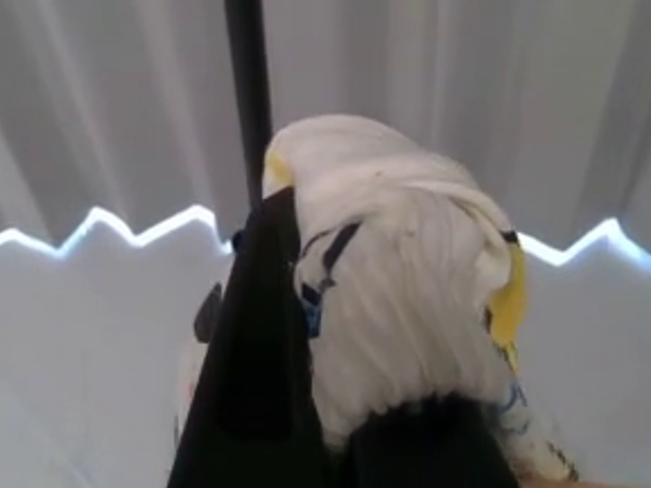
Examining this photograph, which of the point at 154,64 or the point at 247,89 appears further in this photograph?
the point at 154,64

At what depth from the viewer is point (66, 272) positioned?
1450mm

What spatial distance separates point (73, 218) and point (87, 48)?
45.5 cm

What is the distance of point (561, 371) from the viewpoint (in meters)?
1.335

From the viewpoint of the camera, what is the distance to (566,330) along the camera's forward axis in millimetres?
1380

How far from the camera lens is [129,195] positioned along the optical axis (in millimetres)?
1422

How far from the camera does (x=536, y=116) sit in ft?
4.125

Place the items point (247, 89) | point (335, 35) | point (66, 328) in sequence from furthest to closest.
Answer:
1. point (66, 328)
2. point (335, 35)
3. point (247, 89)

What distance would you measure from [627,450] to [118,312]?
91.8cm

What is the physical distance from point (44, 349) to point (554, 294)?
3.166 feet

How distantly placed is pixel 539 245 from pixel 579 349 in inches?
8.76

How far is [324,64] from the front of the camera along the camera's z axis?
1167mm

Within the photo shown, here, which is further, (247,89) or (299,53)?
(299,53)

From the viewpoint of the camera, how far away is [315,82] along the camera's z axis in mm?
1202

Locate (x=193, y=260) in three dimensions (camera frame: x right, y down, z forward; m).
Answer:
(-0.269, 0.033, 1.473)

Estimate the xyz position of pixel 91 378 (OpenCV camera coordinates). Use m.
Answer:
(-0.432, 0.248, 1.324)

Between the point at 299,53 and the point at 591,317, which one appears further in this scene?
the point at 591,317

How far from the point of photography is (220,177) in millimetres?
1410

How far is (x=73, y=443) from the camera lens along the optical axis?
1258mm

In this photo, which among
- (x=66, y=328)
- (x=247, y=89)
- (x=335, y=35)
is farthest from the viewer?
(x=66, y=328)

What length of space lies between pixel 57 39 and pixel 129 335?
56.7 centimetres

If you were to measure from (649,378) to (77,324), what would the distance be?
102.9 cm

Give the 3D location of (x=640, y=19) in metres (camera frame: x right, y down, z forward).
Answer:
(0.443, -0.320, 1.088)
